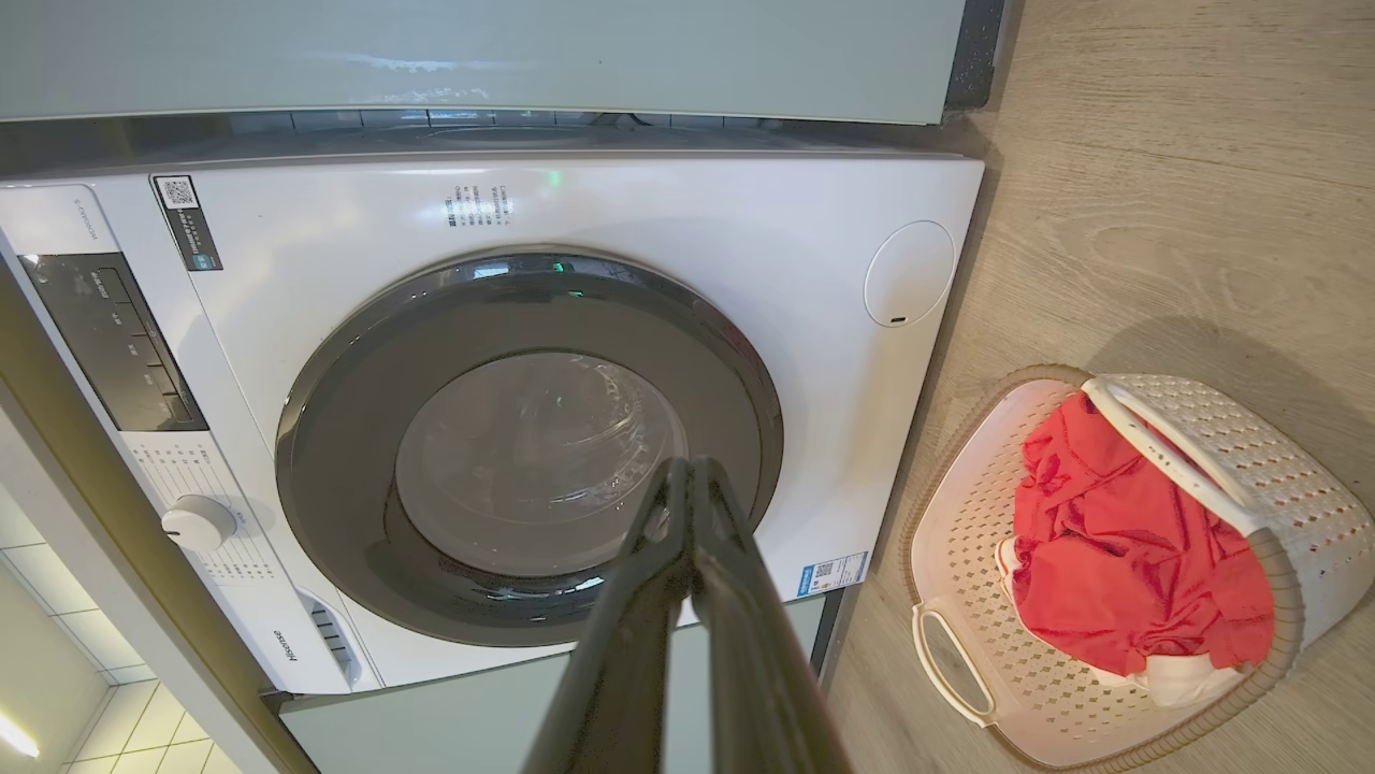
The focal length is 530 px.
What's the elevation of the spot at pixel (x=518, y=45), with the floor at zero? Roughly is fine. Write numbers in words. forty-seven centimetres
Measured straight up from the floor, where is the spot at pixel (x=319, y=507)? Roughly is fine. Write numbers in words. sixty-eight centimetres
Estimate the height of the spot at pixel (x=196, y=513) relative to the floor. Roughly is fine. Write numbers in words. seventy-nine centimetres
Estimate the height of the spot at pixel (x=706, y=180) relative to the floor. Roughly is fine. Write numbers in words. thirty-two centimetres
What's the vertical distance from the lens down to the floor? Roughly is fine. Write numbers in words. forty-eight centimetres
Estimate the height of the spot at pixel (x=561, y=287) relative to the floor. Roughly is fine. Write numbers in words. forty-five centimetres
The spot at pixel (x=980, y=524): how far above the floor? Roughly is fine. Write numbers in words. nine centimetres
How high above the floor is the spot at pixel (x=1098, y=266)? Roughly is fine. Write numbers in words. zero centimetres
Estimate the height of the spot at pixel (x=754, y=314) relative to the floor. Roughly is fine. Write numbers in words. twenty-seven centimetres
